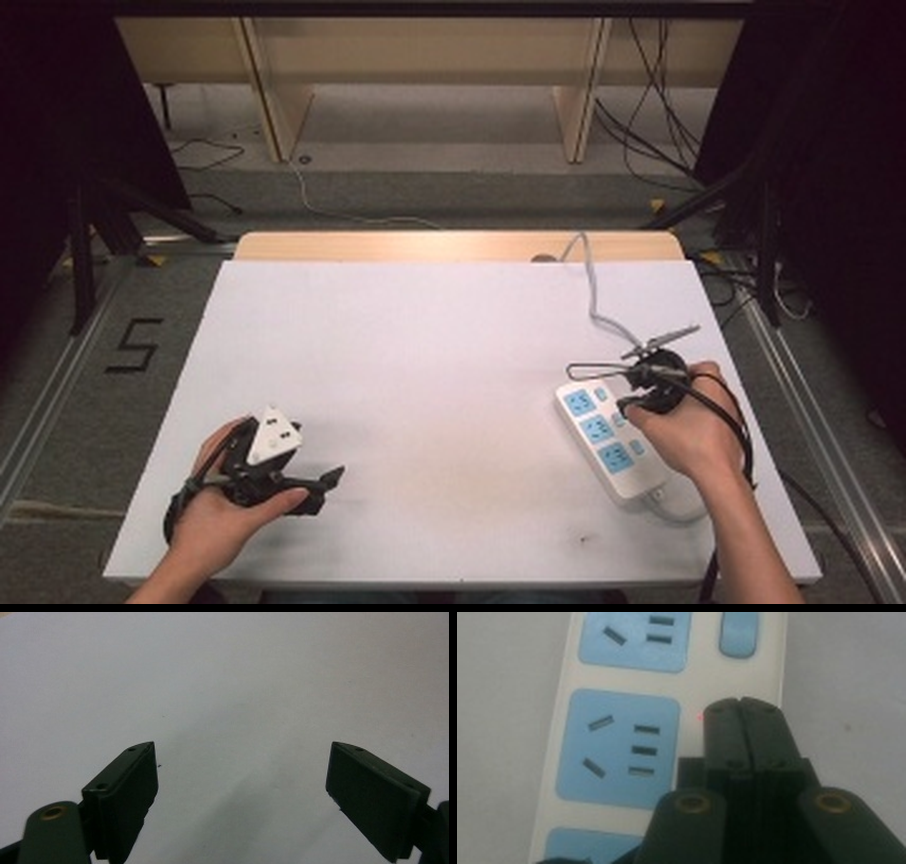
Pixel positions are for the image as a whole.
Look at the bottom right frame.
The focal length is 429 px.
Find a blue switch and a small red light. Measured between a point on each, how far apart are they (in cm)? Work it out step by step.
Blue switch: at (737, 628), depth: about 13.8 cm
Small red light: at (704, 717), depth: about 10.0 cm
Offset across the image: about 3.0 cm
Depth offset = 13.8 - 10.0 = 3.8 cm
Straight-line distance = sqrt(offset across the image^2 + depth offset^2) = sqrt(3.0^2 + 3.8^2) = 4.8 cm
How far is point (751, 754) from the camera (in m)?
0.084
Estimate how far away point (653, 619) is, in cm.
13.8
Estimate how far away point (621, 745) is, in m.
0.130
